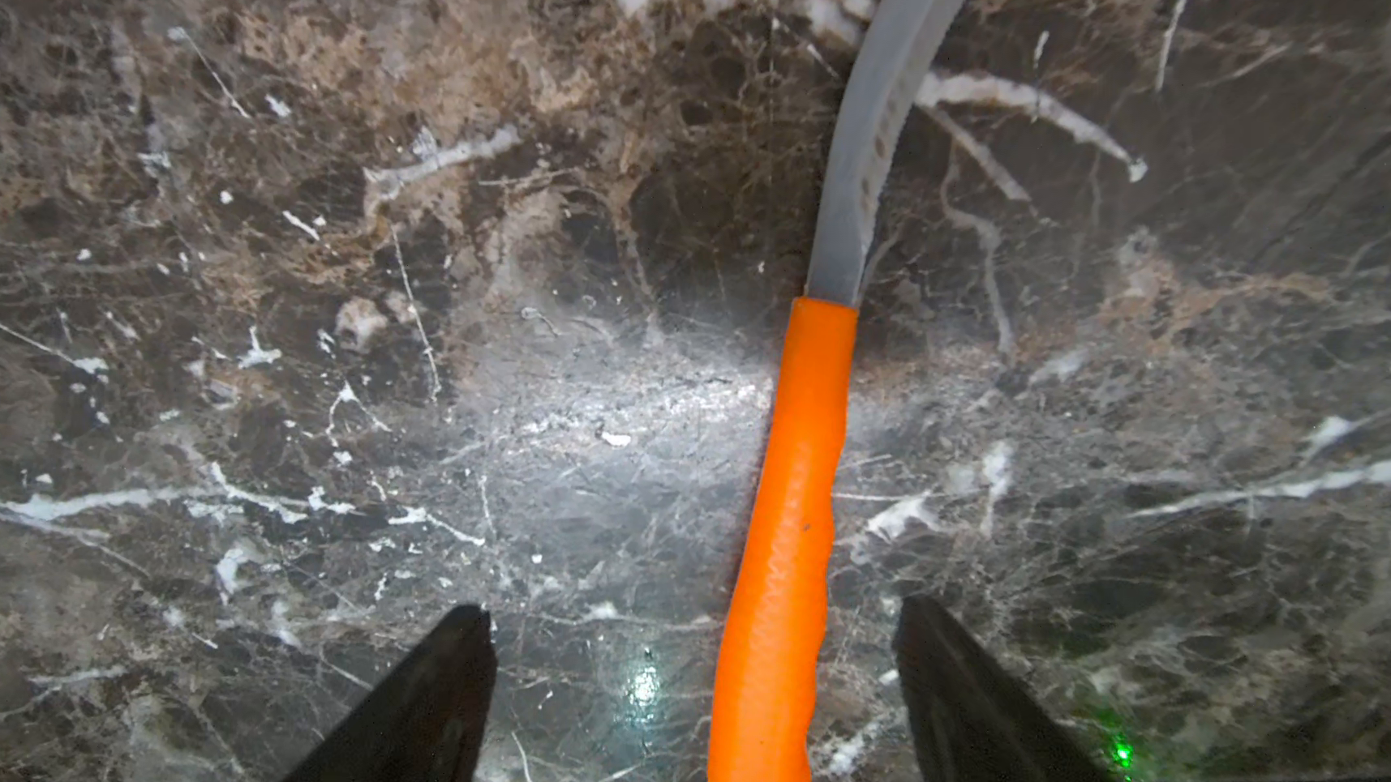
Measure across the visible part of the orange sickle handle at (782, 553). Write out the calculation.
Actual span ≈ 2.2 cm
Edge pixels: (744, 550), (828, 558)
Span in the image = sqrt((828 - 744)^2 + (558 - 550)^2) = 84 px
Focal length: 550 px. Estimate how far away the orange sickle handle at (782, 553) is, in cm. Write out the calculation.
Distance = focal length * actual span / span in the image = 550 * 2.2 / 84 = 14.4 cm
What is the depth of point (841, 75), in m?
0.121
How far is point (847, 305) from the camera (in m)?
0.131
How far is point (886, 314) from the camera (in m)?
0.136
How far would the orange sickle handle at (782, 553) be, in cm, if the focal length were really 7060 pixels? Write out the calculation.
Distance = focal length * actual span / span in the image = 7060 * 2.2 / 84 = 184.9 cm
